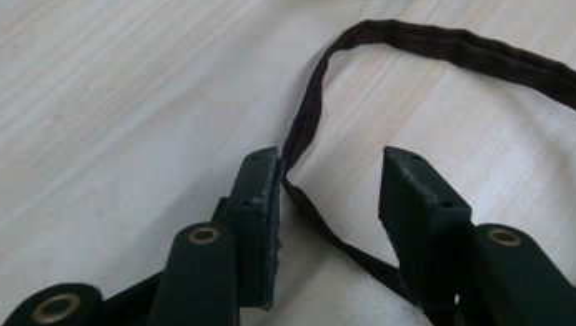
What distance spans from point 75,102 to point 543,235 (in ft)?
0.582

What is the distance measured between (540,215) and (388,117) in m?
0.067

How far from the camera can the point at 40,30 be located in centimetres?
13.8

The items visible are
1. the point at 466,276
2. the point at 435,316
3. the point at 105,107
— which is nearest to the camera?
the point at 466,276

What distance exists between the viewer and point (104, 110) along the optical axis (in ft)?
0.433

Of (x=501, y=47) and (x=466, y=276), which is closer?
(x=466, y=276)

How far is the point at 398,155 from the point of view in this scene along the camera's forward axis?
0.093m

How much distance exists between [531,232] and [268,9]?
0.131 m

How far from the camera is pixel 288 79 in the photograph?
0.452 feet

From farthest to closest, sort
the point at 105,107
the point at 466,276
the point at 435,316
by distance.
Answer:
the point at 105,107 → the point at 435,316 → the point at 466,276

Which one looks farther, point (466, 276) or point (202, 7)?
point (202, 7)

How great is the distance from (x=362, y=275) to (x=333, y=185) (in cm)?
3.2

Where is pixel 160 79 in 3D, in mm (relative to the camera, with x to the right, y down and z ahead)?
(-47, -31, 136)

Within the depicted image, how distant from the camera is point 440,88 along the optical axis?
140mm

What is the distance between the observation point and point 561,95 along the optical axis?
13.5 centimetres

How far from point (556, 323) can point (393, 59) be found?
11.3 cm

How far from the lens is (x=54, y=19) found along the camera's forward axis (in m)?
0.139

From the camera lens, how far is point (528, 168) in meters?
0.134

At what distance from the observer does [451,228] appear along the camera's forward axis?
72 millimetres

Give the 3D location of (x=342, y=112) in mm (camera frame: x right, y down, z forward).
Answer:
(21, -19, 136)

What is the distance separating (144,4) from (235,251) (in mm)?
119

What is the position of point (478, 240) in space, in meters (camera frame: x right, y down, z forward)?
(0.036, 0.015, 0.067)

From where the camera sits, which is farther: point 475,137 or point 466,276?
point 475,137
